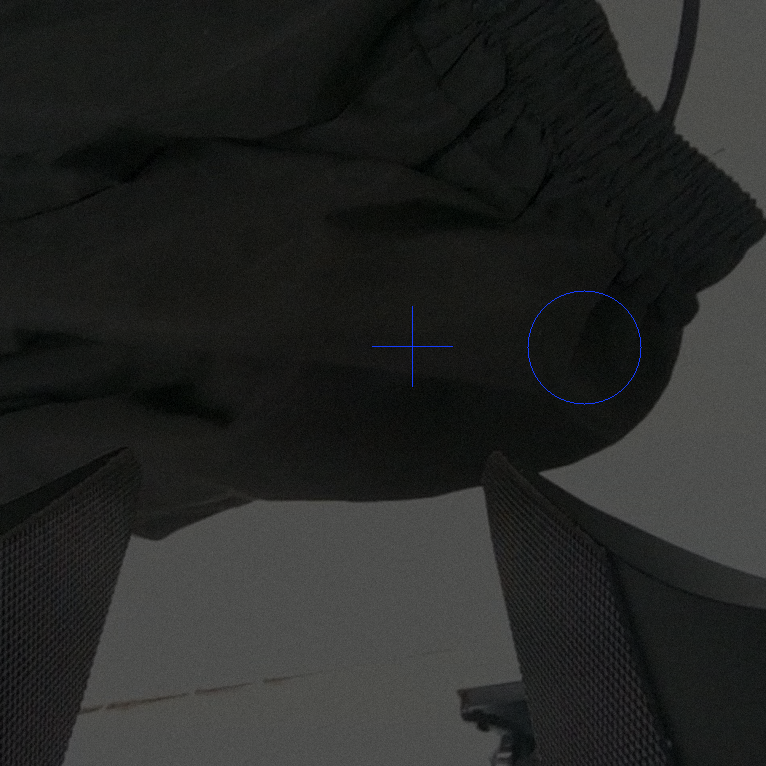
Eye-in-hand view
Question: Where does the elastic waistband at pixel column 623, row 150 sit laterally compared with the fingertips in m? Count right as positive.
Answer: +0.088

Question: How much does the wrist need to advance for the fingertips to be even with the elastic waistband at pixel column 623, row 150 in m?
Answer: 0.085

